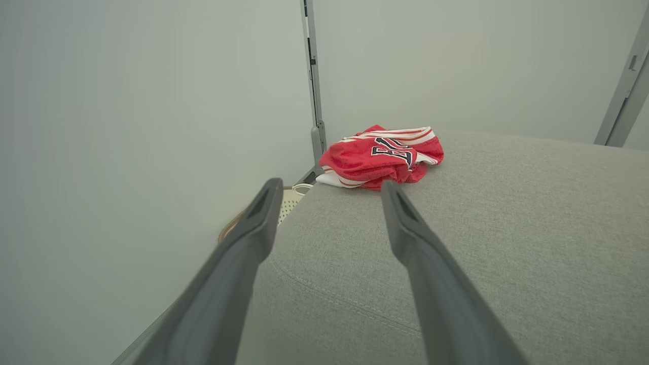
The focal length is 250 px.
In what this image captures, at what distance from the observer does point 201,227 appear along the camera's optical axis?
0.580 m

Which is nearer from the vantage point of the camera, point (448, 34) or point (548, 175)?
point (548, 175)

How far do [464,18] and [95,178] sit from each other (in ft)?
3.261

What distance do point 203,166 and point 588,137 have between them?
1.112 metres

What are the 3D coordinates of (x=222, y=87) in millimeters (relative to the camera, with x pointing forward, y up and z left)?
(576, 205, 236)

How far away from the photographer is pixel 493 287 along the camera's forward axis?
23.6 cm

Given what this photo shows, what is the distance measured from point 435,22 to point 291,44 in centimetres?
46.4

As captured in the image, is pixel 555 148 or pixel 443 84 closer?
pixel 555 148

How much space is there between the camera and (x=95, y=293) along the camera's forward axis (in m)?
0.400

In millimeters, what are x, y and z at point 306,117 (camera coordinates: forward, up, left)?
(954, 221, 65)

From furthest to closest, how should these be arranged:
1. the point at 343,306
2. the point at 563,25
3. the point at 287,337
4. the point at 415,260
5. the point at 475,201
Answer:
the point at 563,25 → the point at 475,201 → the point at 287,337 → the point at 343,306 → the point at 415,260

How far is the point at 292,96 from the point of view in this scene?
2.783 ft

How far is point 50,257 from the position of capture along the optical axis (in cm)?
34.2

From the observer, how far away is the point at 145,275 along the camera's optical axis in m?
0.477

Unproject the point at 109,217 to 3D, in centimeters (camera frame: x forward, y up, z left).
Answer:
(40.8, -7.1, 36.1)

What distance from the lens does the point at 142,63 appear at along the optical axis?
16.38 inches

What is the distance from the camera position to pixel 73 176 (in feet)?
1.166

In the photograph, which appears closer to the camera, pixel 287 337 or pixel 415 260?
pixel 415 260

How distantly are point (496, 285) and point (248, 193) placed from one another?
2.013ft

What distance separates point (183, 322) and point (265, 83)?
735mm

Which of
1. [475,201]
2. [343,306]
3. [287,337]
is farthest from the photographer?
[475,201]

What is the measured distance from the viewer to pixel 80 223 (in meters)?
0.371

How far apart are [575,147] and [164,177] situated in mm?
777
